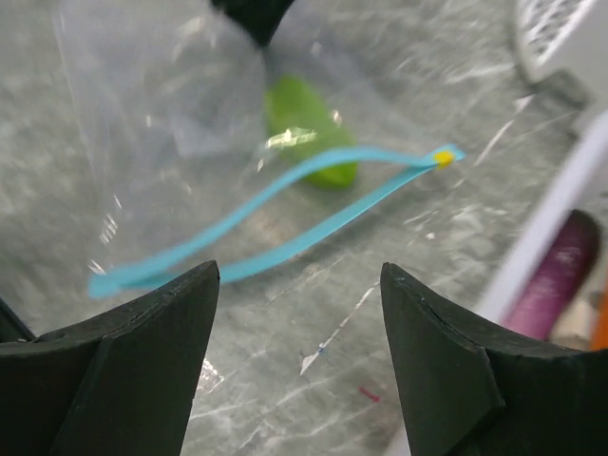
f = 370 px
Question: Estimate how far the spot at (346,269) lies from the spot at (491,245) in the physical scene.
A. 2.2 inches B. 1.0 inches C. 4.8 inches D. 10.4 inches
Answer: C.

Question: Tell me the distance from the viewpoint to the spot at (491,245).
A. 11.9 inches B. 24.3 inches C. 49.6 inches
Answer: A.

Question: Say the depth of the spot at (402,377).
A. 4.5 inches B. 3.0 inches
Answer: A.

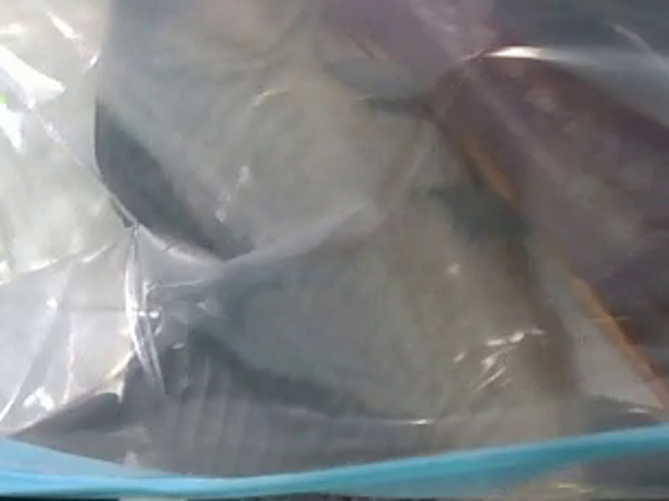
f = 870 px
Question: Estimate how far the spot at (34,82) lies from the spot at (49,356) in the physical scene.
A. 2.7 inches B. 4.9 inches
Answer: A.

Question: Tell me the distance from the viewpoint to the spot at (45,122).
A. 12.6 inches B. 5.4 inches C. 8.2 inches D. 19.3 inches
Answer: C.

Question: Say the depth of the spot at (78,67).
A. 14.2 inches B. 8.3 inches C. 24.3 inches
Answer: B.

